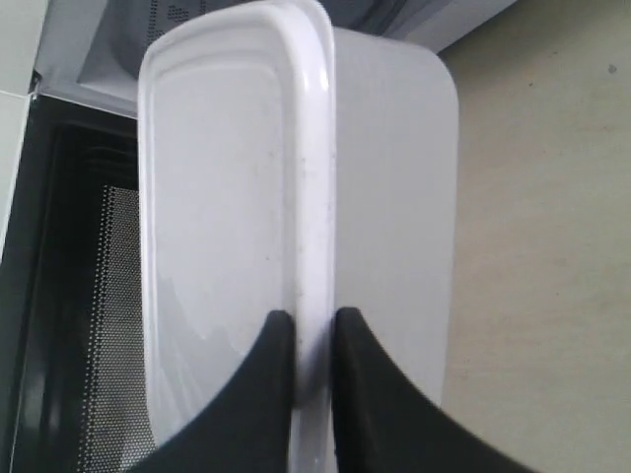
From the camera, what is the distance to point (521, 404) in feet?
0.91

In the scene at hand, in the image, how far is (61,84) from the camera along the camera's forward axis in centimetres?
39.6

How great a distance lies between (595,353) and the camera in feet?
0.82

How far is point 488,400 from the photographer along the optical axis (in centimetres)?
29.6

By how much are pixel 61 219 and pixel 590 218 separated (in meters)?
0.37

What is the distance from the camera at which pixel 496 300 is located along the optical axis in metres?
0.30

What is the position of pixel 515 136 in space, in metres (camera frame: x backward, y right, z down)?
(-0.312, 0.129, -0.050)

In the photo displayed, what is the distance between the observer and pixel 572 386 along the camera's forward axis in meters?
0.26

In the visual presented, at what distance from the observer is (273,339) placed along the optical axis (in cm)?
9.8

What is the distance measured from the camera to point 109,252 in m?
0.41

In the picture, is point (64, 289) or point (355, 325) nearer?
point (355, 325)

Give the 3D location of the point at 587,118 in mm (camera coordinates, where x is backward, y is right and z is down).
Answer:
(-274, 153, -54)

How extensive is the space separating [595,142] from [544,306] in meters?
0.10

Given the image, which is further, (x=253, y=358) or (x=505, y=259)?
(x=505, y=259)

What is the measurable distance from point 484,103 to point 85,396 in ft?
1.17

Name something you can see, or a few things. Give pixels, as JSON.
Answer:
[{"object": "container", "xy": [237, 187]}]

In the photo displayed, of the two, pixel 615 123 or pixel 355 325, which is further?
pixel 615 123
